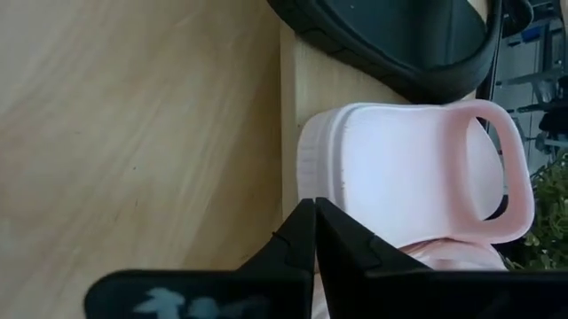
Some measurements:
How much further along its pointing direction must the tool tip go to reach the level of the pink slide located at (399, 168), in m? Just the number. Answer: 0.059
Along the tool's pointing axis, how far past the tip is the slanted shelf board located at (297, 89), in m? Just the number. Answer: 0.056
How far do I need to slide sideways to line up with the slanted shelf board located at (297, 89), in m? Just the number. Positive means right. Answer: -0.004
how far left or right do the fingers have to go to be in line with the pink slide located at (399, 168)
I need it in m. Just the number. Use signs: + is right. Answer: +0.056
